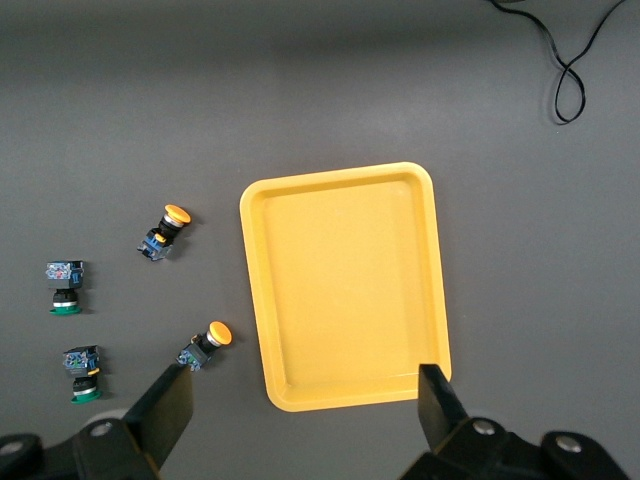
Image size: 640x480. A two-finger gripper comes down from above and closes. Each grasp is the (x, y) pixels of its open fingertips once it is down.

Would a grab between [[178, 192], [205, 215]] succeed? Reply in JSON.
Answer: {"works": false, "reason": "misses"}

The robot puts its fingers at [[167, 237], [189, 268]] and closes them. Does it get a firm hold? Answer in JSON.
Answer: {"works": false, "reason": "finger_hits_object"}

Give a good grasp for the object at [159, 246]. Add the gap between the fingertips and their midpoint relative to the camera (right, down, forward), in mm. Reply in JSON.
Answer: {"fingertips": [[154, 221], [181, 244]], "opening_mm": 52, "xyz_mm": [-226, -12, 564]}

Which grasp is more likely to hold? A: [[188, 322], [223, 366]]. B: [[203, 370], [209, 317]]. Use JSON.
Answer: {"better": "A", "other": "slips"}

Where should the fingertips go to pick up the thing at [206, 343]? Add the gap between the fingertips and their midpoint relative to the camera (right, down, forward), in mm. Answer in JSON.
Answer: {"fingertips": [[192, 330], [218, 359]], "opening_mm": 59, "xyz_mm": [-175, 154, 577]}

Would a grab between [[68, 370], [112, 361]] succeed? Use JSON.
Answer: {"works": true}

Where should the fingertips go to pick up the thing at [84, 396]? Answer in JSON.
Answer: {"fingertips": [[63, 350], [109, 372]]}

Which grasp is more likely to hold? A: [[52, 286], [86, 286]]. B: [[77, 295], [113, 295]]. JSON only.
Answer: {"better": "A", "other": "finger_hits_object"}

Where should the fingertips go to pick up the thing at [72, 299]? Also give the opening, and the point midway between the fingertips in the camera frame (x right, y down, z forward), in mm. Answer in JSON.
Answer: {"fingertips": [[44, 285], [94, 286]], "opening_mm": 79, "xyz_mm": [-381, 67, 577]}

